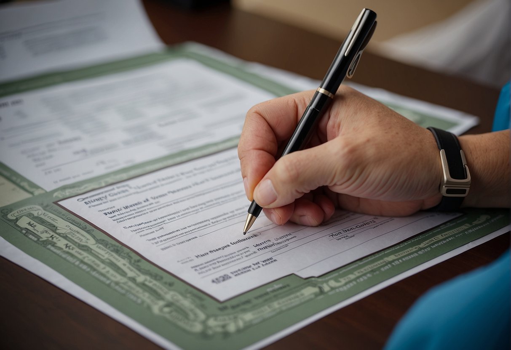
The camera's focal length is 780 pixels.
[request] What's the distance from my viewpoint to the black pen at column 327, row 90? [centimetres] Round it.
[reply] 40 centimetres
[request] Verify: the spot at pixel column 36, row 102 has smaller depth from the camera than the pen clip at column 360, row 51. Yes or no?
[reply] no
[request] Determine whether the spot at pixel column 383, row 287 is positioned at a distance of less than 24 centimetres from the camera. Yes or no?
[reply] no
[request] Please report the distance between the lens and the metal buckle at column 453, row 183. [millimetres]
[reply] 388 millimetres
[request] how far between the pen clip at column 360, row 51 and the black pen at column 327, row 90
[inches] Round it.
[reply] 1 inch
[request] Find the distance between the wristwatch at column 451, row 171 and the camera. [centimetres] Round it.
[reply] 39 centimetres
